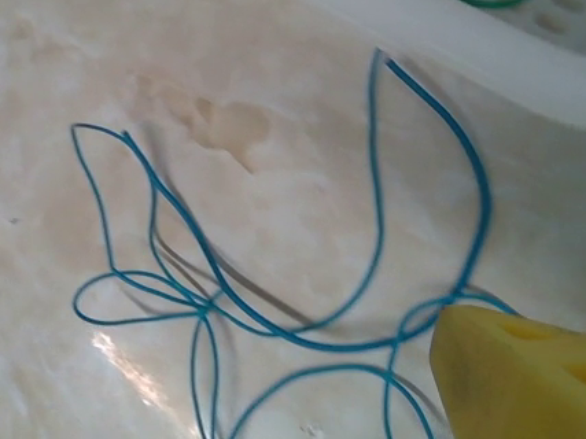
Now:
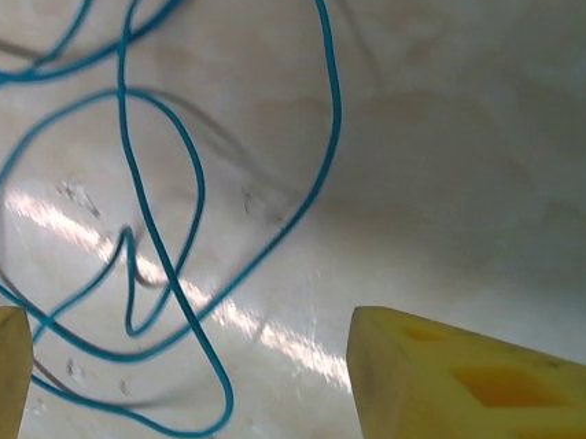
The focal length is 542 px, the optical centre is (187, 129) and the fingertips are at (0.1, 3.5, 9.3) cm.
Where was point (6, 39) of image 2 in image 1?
[284, 300]
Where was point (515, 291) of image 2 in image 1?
out of view
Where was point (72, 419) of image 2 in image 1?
out of view
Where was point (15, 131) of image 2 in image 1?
[276, 370]
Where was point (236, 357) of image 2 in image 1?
out of view
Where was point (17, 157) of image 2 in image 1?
[273, 391]
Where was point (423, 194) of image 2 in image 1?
out of view
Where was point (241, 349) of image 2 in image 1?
out of view
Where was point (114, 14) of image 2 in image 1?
[376, 311]
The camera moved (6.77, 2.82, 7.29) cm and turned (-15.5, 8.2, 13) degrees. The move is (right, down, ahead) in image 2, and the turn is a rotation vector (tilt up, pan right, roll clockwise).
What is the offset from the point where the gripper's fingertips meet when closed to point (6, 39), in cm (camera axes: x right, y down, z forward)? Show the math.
Same point in image 1: (284, 300)
Lens distortion: small
With the camera's turn undone = (284, 300) rotated by (15.5, -8.2, -13) degrees = (221, 132)
Parallax in x = 221 − 6 = 215 px
Pixels from centre = 221 − 187 = 34 px
Depth = (focal length × move right − pixels from centre × move ahead) ÷ parallax = (542 × 6.77 − 34 × 7.29) ÷ 215 = (3669.34 − 247.86) ÷ 215 = 3421.48 ÷ 215 = 15.9 cm
Right of the camera = (x − centre x) × depth ÷ focal length = (6 − 187) × 15.9 ÷ 542 = -5.3 cm
Down from the camera = (y − centre y) × depth ÷ focal length = (39 − 129) × 15.9 ÷ 542 = -2.6 cm
Offset = (right, down, depth) − fingertips = (-5.3, -2.6, 15.9) − (0.1, 3.5, 9.3) = (-5.4, -6.1, 6.6) cm
Between the fingers? no
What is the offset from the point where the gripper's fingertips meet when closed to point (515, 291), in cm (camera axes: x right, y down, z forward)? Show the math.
Same point in image 1: out of view, so can't triangulate
Depth ≈ 12.2 cm
Right of the camera = (x − centre x) × depth ÷ focal length = (515 − 187) × 12.2 ÷ 542 = 7.4 cm
Down from the camera = (y − centre y) × depth ÷ focal length = (291 − 129) × 12.2 ÷ 542 = 3.6 cm
Offset = (right, down, depth) − fingertips = (7.4, 3.6, 12.2) − (0.1, 3.5, 9.3) = (7.3, 0.1, 2.9) cm
Between the fingers? no
